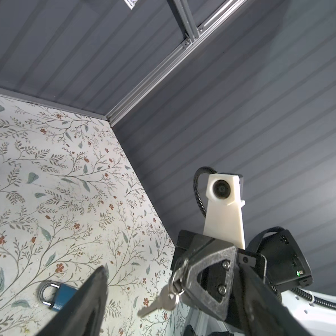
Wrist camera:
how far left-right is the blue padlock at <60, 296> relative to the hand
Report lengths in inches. 7.3 left
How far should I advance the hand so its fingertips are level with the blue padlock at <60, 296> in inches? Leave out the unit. 5.3
